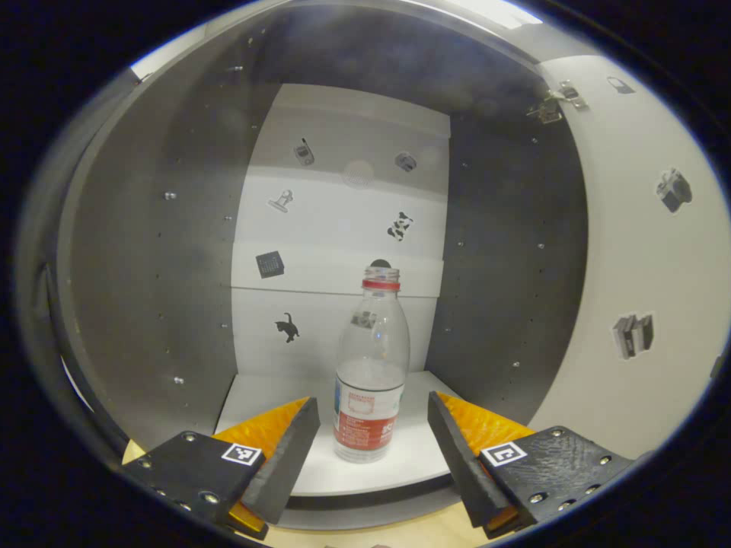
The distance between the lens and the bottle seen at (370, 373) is 176 millimeters.
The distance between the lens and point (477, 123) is 337 millimeters.
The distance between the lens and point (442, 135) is 432 millimeters.
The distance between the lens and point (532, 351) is 229 millimeters.
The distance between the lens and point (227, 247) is 311 millimeters.
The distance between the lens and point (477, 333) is 336 millimeters.
